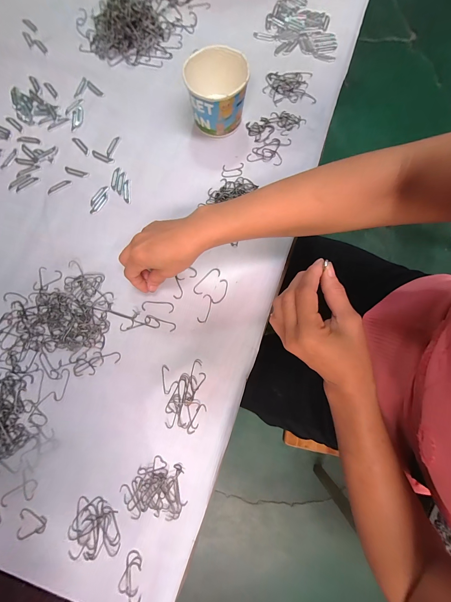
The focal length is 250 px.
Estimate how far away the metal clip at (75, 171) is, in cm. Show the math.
Edge pixels: (64, 168), (88, 175)
Real span ~ 4.0 cm
Span in pixels = sqrt((88 - 64)**2 + (175 - 168)**2) = 25 px
Depth = focal length * real span / span in pixels = 250 * 4.0 / 25 = 40.0 cm
